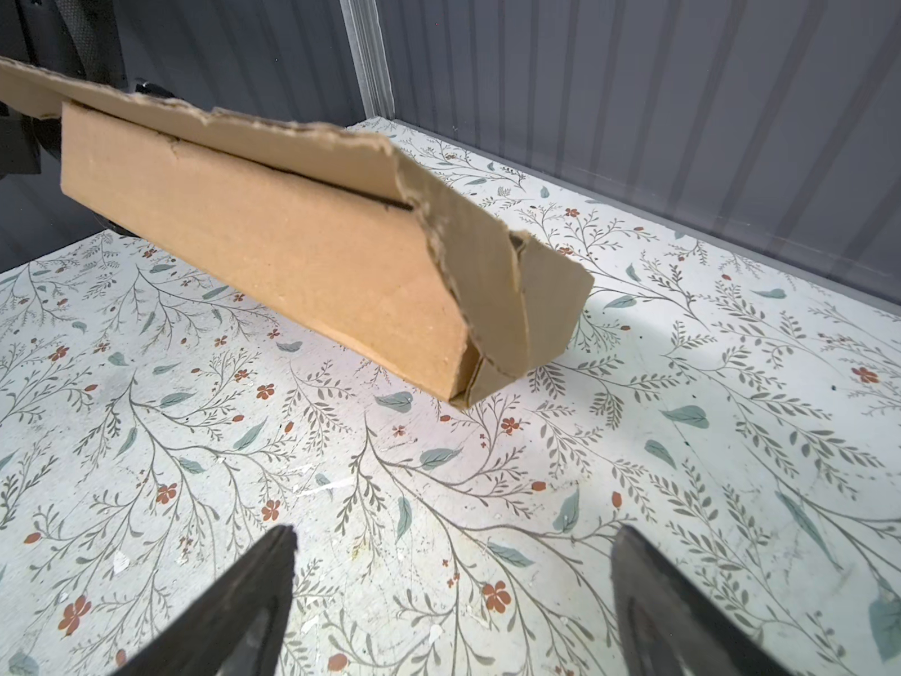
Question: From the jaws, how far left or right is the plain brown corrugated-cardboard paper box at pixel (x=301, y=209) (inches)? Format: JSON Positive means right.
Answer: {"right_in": -1.9}

